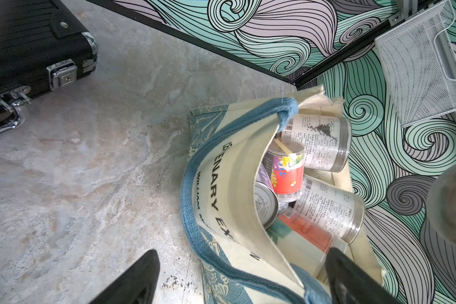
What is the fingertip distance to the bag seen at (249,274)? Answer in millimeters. That's about 90 millimeters.
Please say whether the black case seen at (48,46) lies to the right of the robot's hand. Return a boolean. false
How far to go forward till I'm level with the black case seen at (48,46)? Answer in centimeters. 14.2 centimeters ahead.
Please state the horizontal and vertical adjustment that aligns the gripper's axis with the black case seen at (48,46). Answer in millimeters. It's 198 millimeters to the left and 103 millimeters up in the gripper's frame.
